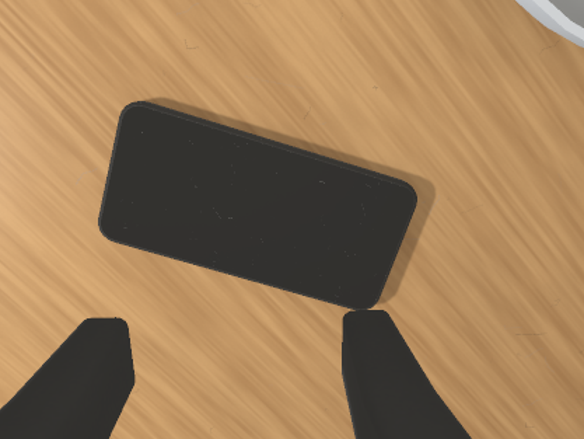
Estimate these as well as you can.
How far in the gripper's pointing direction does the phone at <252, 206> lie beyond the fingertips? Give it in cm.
15 centimetres
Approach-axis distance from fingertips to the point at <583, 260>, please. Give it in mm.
156 millimetres
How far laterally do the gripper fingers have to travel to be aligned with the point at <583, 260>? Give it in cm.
Right by 17 centimetres
